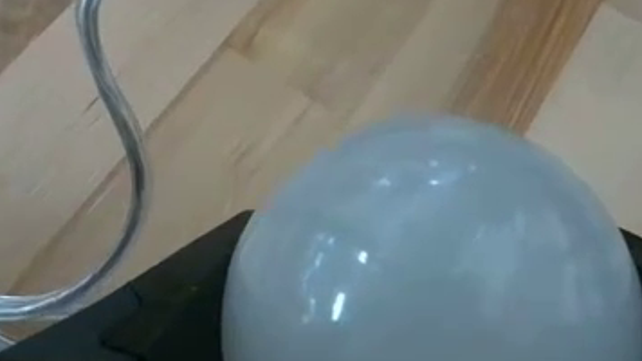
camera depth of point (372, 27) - 0.180 m.
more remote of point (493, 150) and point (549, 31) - Point (549, 31).
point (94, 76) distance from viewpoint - 0.171 m.
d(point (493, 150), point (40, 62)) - 0.145 m.
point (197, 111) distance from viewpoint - 0.171 m.
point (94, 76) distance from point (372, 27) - 0.084 m.
